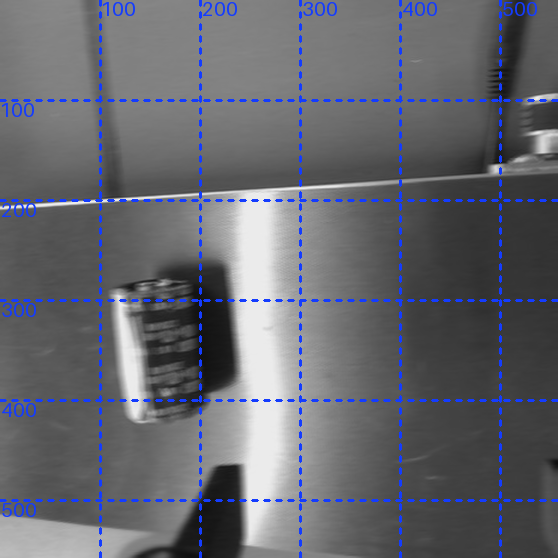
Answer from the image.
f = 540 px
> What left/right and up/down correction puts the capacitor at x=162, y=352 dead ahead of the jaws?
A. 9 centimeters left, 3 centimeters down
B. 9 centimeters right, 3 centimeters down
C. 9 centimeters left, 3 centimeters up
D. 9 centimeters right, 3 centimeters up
C. 9 centimeters left, 3 centimeters up
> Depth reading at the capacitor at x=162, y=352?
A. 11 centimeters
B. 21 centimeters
B. 21 centimeters
